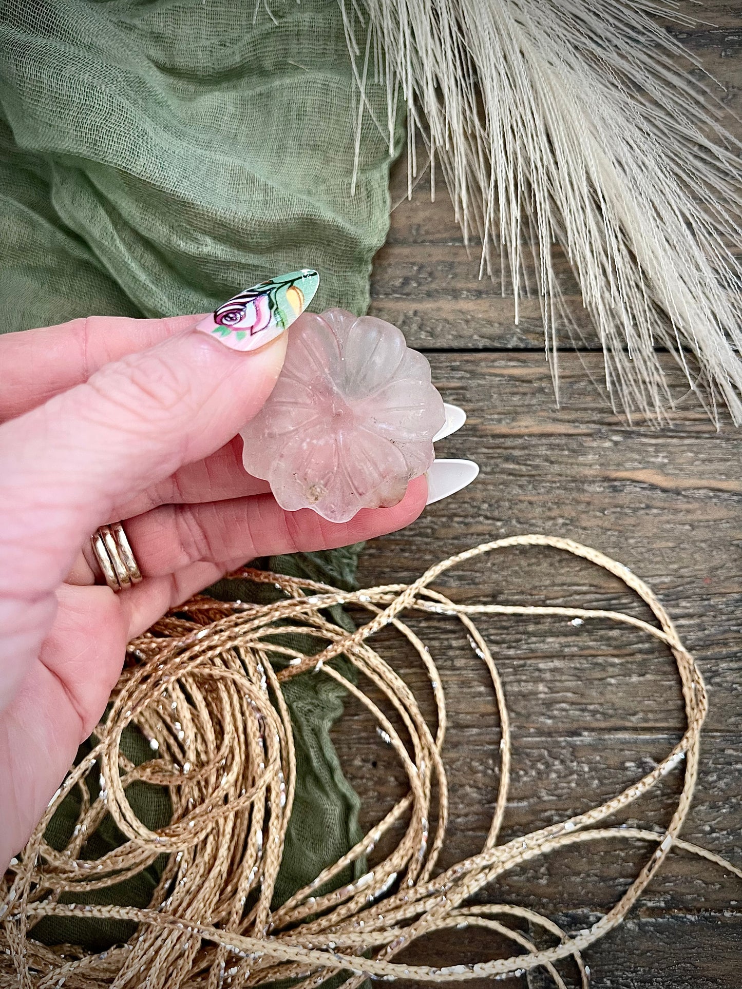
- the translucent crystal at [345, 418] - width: 36 mm
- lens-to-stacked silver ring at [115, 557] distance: 246 mm
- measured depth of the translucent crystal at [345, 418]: 224 mm
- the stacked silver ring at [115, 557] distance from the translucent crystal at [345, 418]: 66 mm
